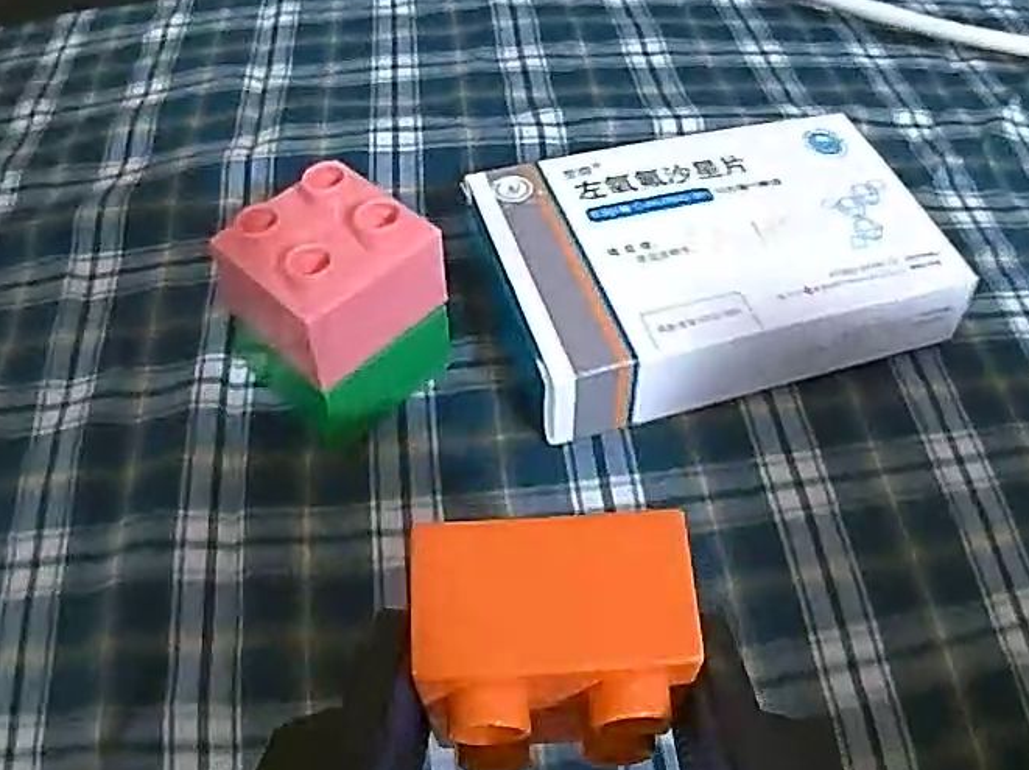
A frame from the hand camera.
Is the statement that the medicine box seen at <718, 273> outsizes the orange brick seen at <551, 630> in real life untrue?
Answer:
No.
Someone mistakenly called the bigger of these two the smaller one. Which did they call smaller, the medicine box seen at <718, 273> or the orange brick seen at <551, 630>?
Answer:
The medicine box.
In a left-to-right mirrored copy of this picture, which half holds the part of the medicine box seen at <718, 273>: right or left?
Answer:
Left.
